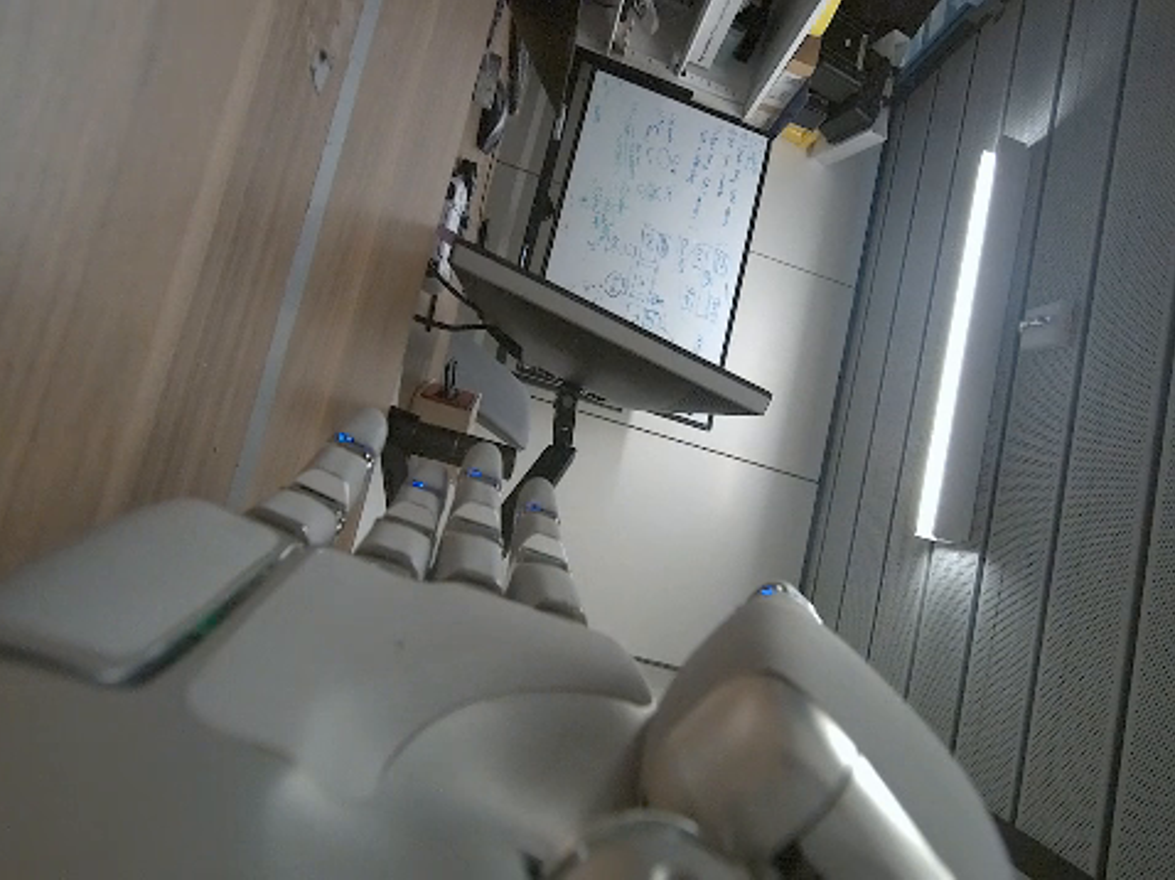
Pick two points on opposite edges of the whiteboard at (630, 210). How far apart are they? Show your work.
Physical span ≈ 76.3 cm
Endpoints: (563, 194), (747, 239)
Span in pixels = √((747 - 563)² + (239 - 194)²) = 189 px
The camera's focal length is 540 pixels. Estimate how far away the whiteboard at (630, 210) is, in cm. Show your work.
Depth = focal length · physical span / span in pixels = 540 · 76.3 / 189 = 218.0 cm
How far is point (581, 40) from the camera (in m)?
2.163
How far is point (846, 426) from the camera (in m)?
2.391
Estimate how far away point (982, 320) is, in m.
1.721
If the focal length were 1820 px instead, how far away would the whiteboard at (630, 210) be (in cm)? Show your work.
Depth = focal length · physical span / span in pixels = 1820 · 76.3 / 189 = 734.7 cm
